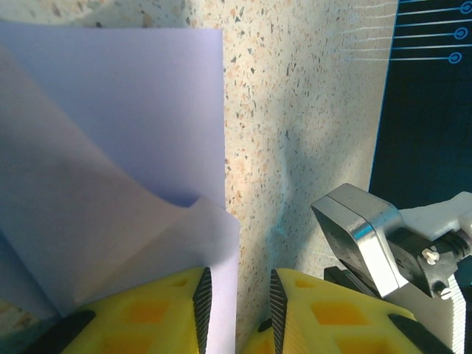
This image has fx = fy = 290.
**Question:** Work out how much the end effector should move sideways and vertically to point at the paper at (112, 113). Report lengths in cm.
**Answer:** 2.9 cm left and 5.6 cm up.

**Question:** Checking: how far is the paper at (112, 113) from my camera right now, in cm?
**Answer:** Around 6.5 cm.

